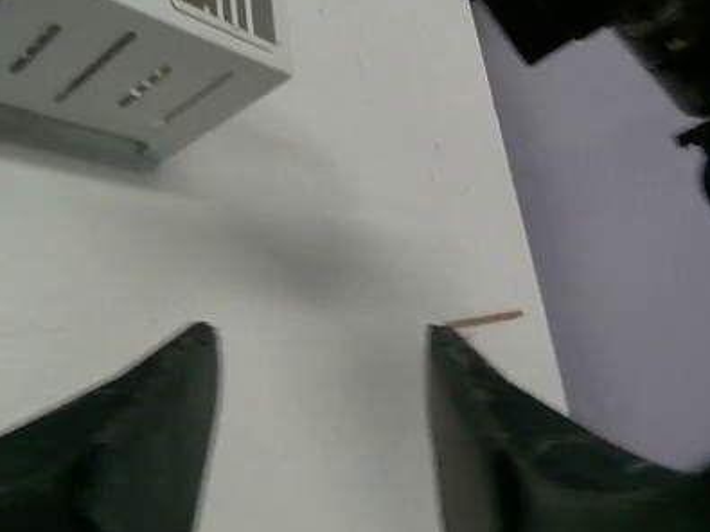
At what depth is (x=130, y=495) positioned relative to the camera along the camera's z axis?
89 millimetres

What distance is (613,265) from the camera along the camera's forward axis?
0.864 meters

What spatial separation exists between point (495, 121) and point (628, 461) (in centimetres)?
86.9

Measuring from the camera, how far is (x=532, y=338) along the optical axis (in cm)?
81.6

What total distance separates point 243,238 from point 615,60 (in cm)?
60.0

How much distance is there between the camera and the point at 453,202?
766 millimetres

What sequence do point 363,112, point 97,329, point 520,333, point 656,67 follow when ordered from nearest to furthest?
point 656,67
point 97,329
point 363,112
point 520,333

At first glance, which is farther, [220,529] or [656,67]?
[220,529]

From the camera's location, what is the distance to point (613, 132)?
2.885ft

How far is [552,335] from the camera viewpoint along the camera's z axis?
0.905 meters

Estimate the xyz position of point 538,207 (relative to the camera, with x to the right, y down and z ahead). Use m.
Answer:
(0.242, -0.077, 0.935)

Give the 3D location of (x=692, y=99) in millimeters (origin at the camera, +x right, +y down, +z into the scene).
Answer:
(190, -94, 396)

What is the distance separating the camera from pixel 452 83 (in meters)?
0.844

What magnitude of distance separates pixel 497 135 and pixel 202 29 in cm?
60.5

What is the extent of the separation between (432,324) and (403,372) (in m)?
0.071

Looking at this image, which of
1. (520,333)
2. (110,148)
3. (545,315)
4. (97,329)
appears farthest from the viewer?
(545,315)

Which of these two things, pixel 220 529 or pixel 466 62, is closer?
pixel 220 529

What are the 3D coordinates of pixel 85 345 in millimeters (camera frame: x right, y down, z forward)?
(-155, 46, 402)

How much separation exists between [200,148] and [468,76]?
1.566 ft

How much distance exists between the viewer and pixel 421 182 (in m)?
0.728

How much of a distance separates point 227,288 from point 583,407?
21.81 inches

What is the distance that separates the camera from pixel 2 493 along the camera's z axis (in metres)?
0.060

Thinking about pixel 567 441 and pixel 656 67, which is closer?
pixel 567 441
